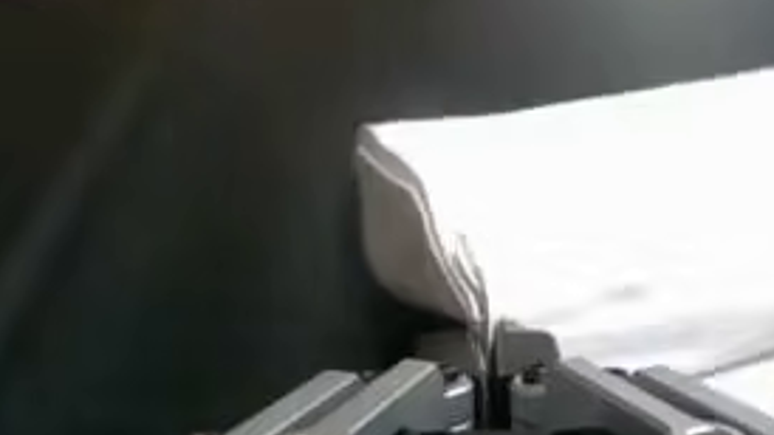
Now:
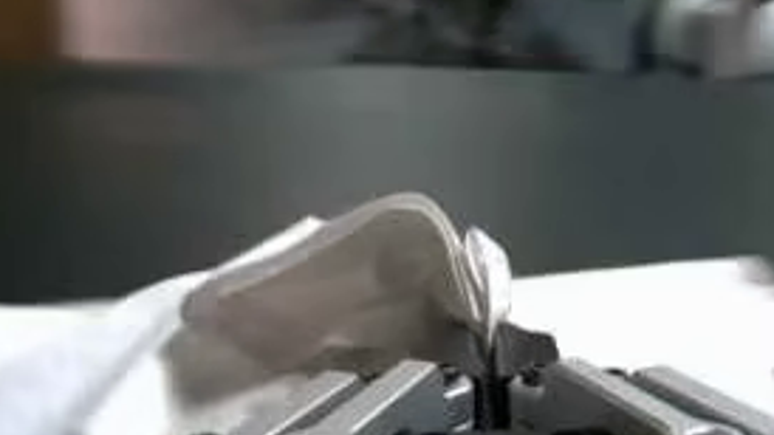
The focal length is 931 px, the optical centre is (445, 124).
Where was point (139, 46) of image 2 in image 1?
out of view
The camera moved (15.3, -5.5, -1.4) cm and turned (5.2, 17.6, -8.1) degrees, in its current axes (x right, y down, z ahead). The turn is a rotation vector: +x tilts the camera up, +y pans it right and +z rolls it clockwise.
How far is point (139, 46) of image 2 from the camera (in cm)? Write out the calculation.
Match in image 1: out of view, so can't triangulate
Depth by eye ≈ 274.9 cm
